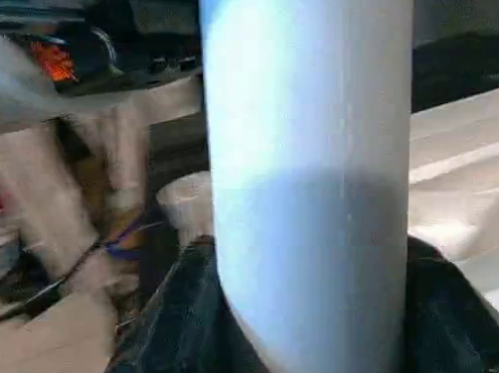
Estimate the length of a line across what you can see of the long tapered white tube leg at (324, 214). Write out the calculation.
Real size ≈ 4.0 cm
Endpoints: (215, 214), (406, 214)
Apparent size = 406 - 215 = 191 px
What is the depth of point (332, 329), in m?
0.077
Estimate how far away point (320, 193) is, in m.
0.072
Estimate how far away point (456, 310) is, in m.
0.073
